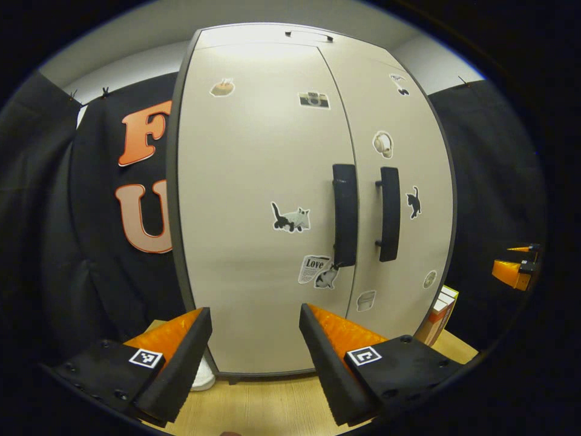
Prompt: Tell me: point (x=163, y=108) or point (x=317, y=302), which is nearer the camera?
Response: Point (x=317, y=302).

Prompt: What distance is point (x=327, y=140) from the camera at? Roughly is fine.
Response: 26 centimetres.

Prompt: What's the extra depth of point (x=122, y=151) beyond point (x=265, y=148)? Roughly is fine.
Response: 30 centimetres.

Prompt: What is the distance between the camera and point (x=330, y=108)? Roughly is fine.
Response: 25 centimetres.

